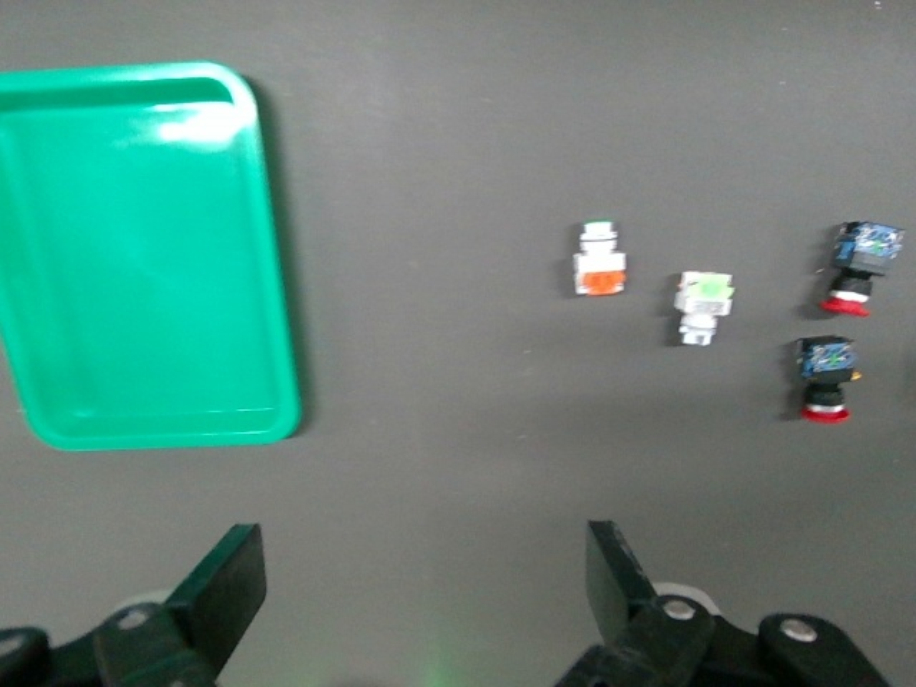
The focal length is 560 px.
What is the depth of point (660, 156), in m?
0.469
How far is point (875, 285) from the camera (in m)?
0.492
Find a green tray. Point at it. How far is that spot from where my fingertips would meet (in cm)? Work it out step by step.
Where the fingertips would meet: pixel (427, 559), depth ≈ 16.4 cm
Green tray: pixel (145, 325), depth ≈ 52.4 cm
Ahead = object depth − fingertip depth = 52.4 − 16.4 = 36.0 cm
Right of the fingertips ≈ -29.1 cm
Down from the fingertips ≈ -8.5 cm
Total distance = √(ahead² + right² + down²) = √(36.0² + (-29.1)² + (-8.5)²) = 47.1 cm
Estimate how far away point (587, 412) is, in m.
0.536
